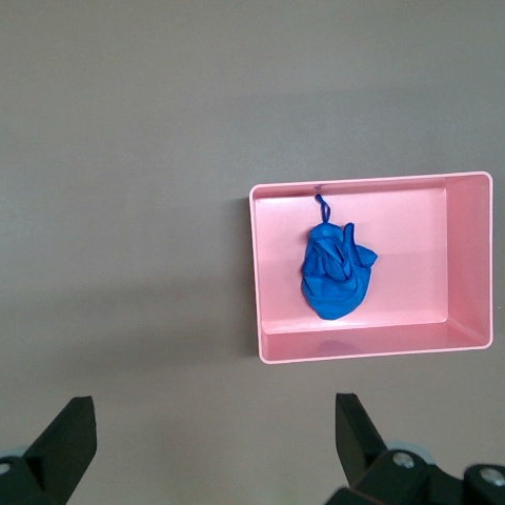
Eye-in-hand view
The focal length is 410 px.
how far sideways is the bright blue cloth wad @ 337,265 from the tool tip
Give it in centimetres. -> I need to move sideways to line up with the bright blue cloth wad @ 337,265, and the move is 15.1 cm to the right.
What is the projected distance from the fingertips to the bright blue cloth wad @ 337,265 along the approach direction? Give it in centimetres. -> Looking down the gripper's axis, the fingertips are behind the bright blue cloth wad @ 337,265 by 42.2 cm.
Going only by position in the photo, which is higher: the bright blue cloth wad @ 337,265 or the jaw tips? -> In the photo, the bright blue cloth wad @ 337,265 appears higher than the jaw tips.
